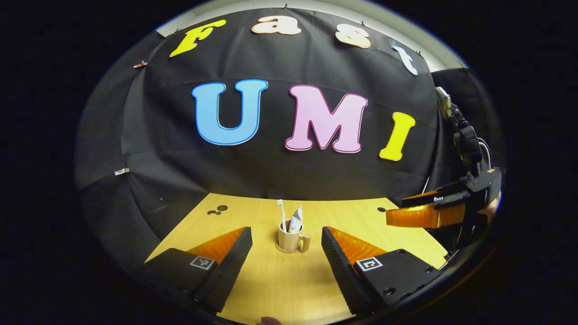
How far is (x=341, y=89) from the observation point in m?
0.505

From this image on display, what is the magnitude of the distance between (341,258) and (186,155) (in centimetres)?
74.6

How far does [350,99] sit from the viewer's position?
52.4 centimetres

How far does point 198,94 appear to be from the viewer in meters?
0.454

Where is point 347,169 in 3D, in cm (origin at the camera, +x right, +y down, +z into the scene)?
(29.1, 1.7, 66.9)

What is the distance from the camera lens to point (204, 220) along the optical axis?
0.505 metres

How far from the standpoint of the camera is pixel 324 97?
20.41 inches

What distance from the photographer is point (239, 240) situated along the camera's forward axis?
0.363 ft

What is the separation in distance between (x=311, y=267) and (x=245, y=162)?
54.9 cm

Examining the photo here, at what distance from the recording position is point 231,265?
3.01 inches

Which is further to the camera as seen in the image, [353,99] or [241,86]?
[353,99]

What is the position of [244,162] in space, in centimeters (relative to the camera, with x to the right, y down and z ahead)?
(-20.0, -1.7, 63.6)

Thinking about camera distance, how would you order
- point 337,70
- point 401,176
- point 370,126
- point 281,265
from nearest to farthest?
point 281,265
point 337,70
point 370,126
point 401,176

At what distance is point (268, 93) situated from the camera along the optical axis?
1.637ft

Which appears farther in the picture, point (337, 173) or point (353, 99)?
point (337, 173)

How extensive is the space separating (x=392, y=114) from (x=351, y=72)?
309mm

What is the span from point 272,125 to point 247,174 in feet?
0.941

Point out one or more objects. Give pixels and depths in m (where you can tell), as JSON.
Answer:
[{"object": "round coaster", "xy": [285, 249], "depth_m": 0.414}, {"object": "toothpaste tube", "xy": [295, 220], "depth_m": 0.430}, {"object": "wooden desktop", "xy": [271, 289]}]
